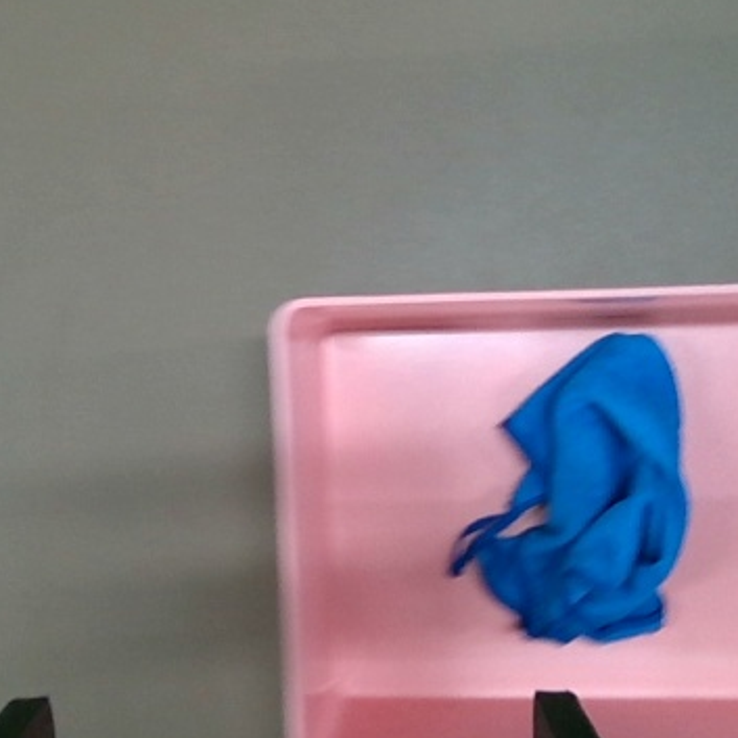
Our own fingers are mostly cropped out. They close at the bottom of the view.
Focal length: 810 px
the pink bin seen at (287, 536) L/R of the jaws: left
TCP lateral offset to the rag: right 14 centimeters
the pink bin forward separation from the fingertips along the tool axis: 22 centimeters
the rag distance from lens: 42 centimeters
